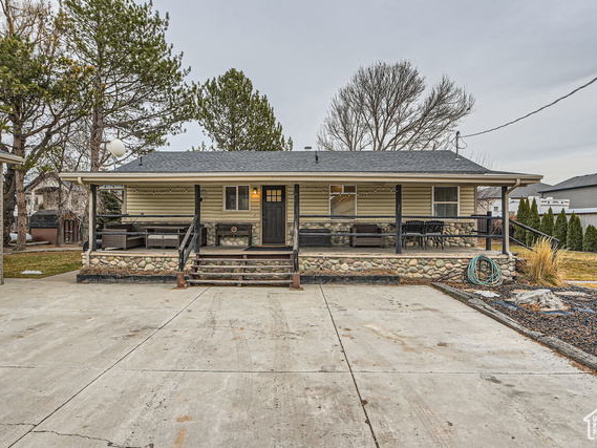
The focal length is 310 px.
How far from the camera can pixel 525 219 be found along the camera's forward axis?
16.8 meters

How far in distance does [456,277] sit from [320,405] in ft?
21.3

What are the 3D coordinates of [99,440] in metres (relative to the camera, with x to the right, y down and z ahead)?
(-1.35, 1.46, 2.10)

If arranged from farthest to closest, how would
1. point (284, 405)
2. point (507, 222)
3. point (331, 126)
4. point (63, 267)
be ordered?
point (331, 126), point (63, 267), point (507, 222), point (284, 405)

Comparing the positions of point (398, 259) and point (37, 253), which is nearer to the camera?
point (398, 259)

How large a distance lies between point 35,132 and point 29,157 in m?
1.13

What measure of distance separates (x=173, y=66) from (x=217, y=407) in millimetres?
14578

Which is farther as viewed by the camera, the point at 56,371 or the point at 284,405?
the point at 56,371

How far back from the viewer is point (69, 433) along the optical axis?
2156 millimetres

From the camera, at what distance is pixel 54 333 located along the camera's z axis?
412 cm

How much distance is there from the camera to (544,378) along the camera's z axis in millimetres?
3084

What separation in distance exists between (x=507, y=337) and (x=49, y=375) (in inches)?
208

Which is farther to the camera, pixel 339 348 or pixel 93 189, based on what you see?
pixel 93 189

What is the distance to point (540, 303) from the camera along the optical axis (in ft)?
17.6

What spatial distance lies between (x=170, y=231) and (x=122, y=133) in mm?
8457

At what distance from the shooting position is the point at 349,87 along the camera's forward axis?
2065cm

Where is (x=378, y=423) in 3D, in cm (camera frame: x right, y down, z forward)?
(59, 148, 235)

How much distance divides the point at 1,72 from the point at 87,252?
26.3ft

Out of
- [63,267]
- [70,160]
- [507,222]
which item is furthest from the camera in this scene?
[70,160]

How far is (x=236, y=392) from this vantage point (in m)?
2.73

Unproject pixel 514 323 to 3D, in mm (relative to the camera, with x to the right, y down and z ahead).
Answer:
(3102, 1432, 4621)

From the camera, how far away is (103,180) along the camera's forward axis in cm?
793

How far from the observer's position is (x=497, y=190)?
107 feet
